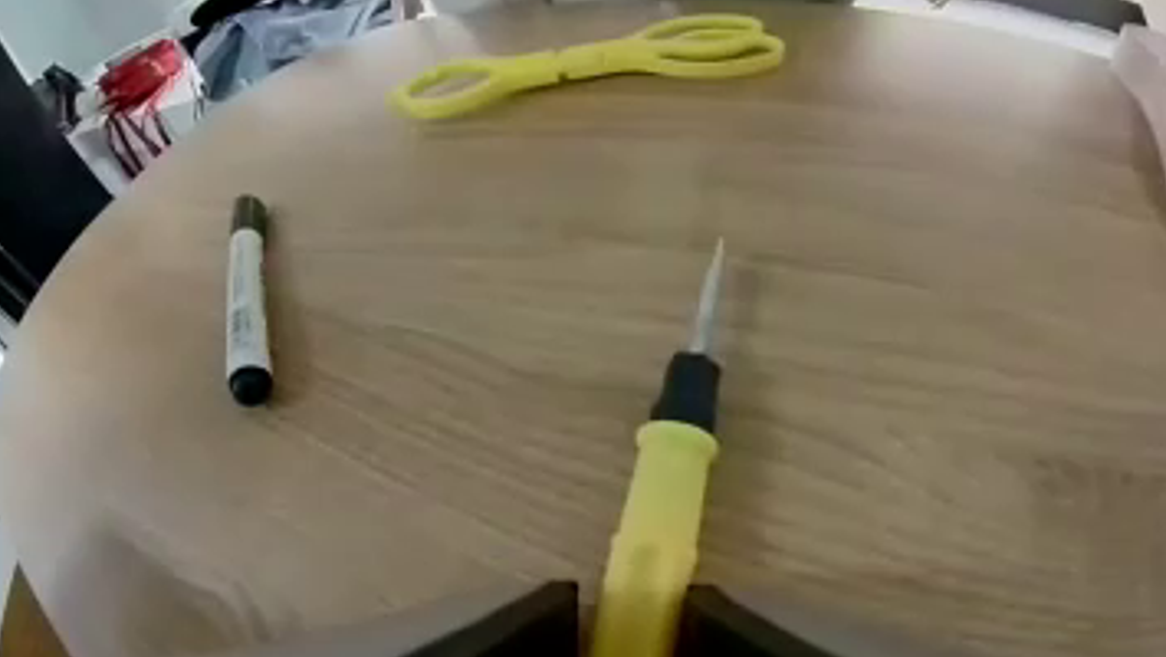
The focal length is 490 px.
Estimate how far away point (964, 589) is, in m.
0.10
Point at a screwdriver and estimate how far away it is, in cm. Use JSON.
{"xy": [645, 500], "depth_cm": 11.3}
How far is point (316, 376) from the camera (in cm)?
16.6
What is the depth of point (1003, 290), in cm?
14.3
